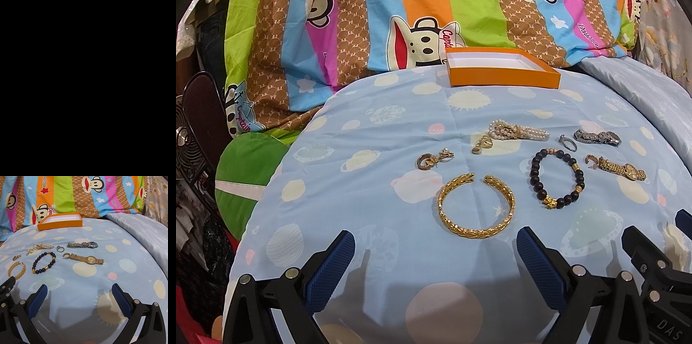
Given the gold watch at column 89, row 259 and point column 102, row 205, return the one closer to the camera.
The gold watch at column 89, row 259

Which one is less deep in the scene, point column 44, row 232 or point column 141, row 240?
Point column 141, row 240

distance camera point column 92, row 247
0.216 m

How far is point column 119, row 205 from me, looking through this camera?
0.513 m

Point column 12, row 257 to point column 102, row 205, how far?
0.621 m

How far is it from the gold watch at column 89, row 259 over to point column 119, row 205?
0.645 m

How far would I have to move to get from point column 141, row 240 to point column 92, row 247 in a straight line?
0.204 m

